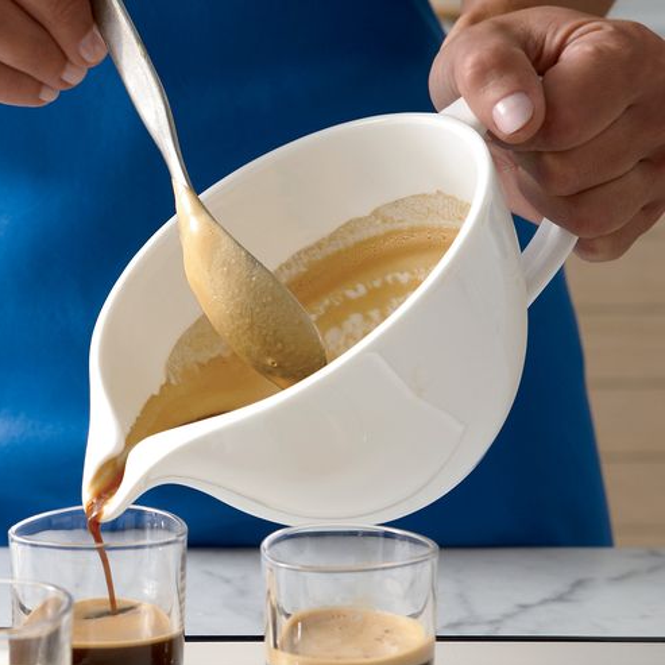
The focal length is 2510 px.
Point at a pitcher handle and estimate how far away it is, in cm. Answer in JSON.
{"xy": [546, 232], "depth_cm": 85.9}
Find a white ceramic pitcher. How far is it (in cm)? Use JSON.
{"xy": [370, 389], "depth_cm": 77.4}
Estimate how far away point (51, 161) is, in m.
1.11
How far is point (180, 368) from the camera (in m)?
0.88
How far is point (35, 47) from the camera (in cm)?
88.5
